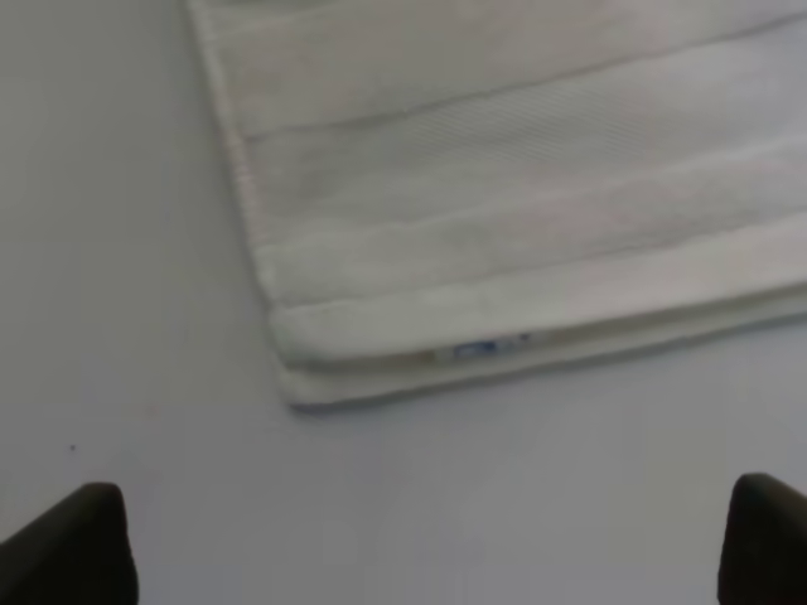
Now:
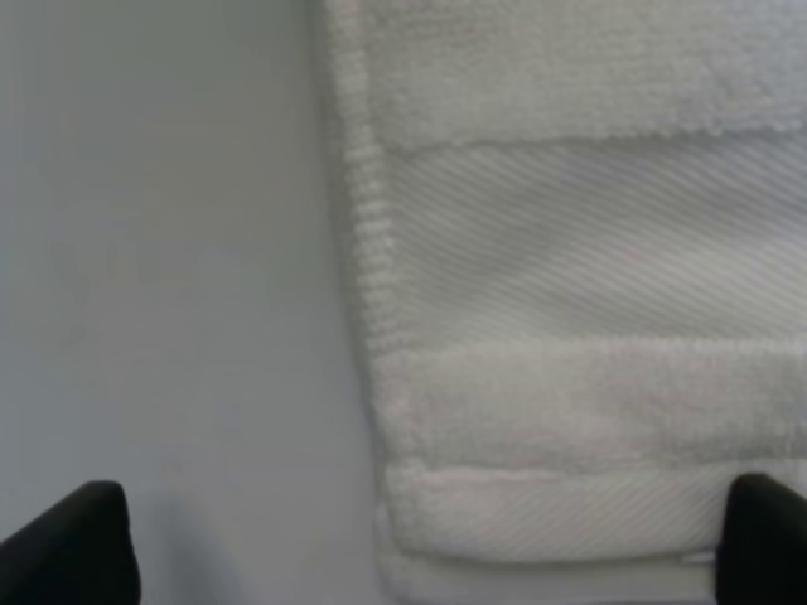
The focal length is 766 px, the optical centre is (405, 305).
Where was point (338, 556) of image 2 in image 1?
[282, 388]
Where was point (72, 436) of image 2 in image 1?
[118, 341]
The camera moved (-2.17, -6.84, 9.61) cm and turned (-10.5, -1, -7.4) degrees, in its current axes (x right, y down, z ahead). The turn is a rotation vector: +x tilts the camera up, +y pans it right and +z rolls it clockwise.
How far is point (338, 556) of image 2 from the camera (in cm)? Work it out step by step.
Match in image 1: (282, 388)
Lens distortion: small
With the camera's turn undone = (282, 388) rotated by (10.5, 1, 7.4) degrees = (295, 232)
Disparity in y = 232 - 556 = -324 px
Pixels from centre = 232 - 305 = -73 px
Depth = (focal length × move down - pixels from centre × move ahead) / disparity = (766 × (-6.84) - (-73) × 9.61) / (-324) = (-5239.44 - (-701.53)) / (-324) = -4537.91 / (-324) = 14.0 cm
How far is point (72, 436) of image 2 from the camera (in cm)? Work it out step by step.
Match in image 1: (118, 341)
Lens distortion: small
With the camera's turn undone = (118, 341) rotated by (10.5, 1, 7.4) degrees = (136, 164)
Disparity in y = 164 - 436 = -272 px
Pixels from centre = 164 - 305 = -141 px
Depth = (focal length × move down - pixels from centre × move ahead) / disparity = (766 × (-6.84) - (-141) × 9.61) / (-272) = (-5239.44 - (-1355.01)) / (-272) = -3884.43 / (-272) = 14.3 cm
